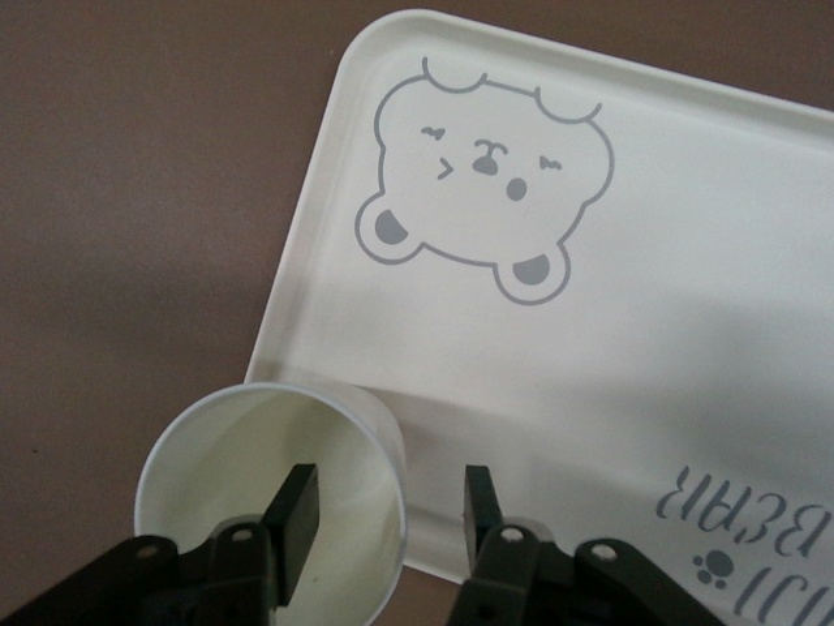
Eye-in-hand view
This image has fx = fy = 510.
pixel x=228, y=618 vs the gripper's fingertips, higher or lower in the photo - lower
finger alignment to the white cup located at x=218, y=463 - left by 6 centimeters, then up by 1 centimeter
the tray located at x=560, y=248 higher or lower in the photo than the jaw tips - higher
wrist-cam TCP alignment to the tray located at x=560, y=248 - right by 7 centimeters, then up by 9 centimeters
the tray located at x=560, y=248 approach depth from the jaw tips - 6 centimeters
